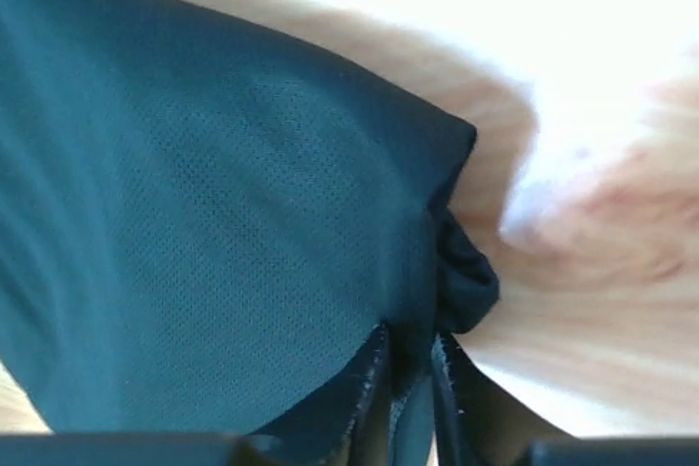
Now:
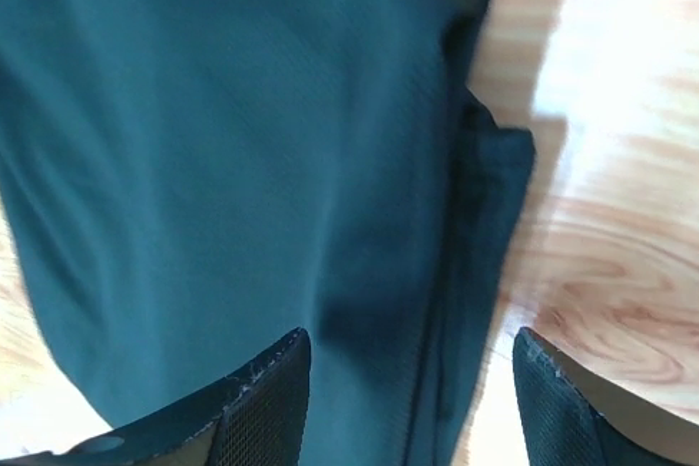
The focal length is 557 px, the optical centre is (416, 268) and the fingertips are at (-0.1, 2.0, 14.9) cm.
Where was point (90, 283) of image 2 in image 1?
[42, 304]
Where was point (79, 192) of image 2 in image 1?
[26, 219]
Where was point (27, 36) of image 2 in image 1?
out of view
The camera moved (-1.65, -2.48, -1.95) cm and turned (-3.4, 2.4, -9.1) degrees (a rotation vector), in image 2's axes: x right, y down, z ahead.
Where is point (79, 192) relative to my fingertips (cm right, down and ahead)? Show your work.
In image 1: (26, 219)
Lens distortion: small
Without the rotation = (26, 219) rotated by (3.4, -2.4, 9.1) degrees = (2, 118)
Disparity in x = 2 − 79 = -77 px
Pixels from centre = 2 − 416 = -414 px
Depth = (focal length × move right − pixels from centre × move ahead) ÷ disparity = (557 × (-1.65) − (-414) × (-1.95)) ÷ (-77) = (-919.05 − 807.3) ÷ (-77) = -1726.35 ÷ (-77) = 22.4 cm
Right of the camera ≈ -13.7 cm
Down from the camera ≈ -3.1 cm
Offset = (right, down, depth) − fingertips = (-13.7, -3.1, 22.4) − (-0.1, 2.0, 14.9) = (-13.6, -5.1, 7.5) cm
Between the fingers? no
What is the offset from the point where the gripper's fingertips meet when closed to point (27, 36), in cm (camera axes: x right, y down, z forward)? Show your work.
In image 1: out of view, so can't triangulate
Depth ≈ 19.9 cm
Right of the camera ≈ -14.1 cm
Down from the camera ≈ -8.4 cm
Offset = (right, down, depth) − fingertips = (-14.1, -8.4, 19.9) − (-0.1, 2.0, 14.9) = (-14.0, -10.4, 5.0) cm
Between the fingers? no
